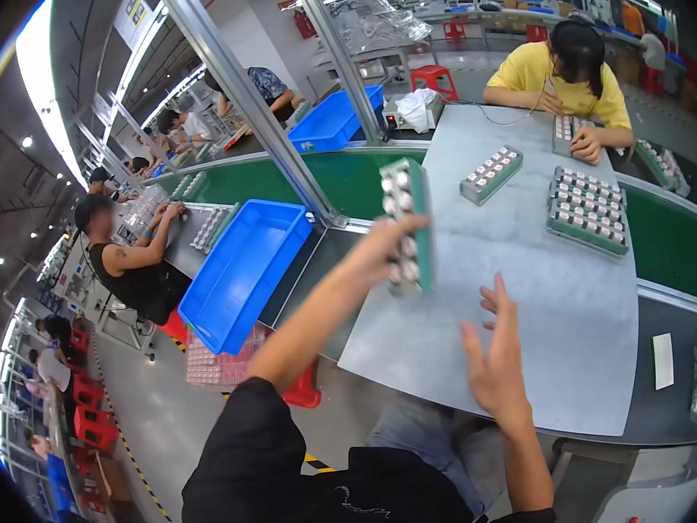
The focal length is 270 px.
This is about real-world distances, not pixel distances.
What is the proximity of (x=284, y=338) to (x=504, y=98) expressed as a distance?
0.977 m

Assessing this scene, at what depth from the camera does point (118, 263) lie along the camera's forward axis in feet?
3.007

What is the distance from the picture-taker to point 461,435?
1.798 feet

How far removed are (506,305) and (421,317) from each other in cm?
20.5

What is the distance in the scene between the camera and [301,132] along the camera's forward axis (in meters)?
1.006

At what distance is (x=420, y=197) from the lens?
37.3cm

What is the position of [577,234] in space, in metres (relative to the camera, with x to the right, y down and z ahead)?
(0.449, -0.054, 0.380)

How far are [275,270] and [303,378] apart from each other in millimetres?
670

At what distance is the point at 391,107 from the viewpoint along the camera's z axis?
31.84 inches

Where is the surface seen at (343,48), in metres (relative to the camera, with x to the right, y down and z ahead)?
(-0.023, -0.591, 0.568)

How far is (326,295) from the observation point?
1.141ft

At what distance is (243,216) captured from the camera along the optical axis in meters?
0.838

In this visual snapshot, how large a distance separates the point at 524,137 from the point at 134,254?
1.566 meters

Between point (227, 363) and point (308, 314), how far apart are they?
0.756 m

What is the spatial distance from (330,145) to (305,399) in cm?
111.9

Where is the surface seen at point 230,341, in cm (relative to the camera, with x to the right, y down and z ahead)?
(-27.9, 18.6, 56.7)

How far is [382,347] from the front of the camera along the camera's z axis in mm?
456

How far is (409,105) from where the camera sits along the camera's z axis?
74.7 cm
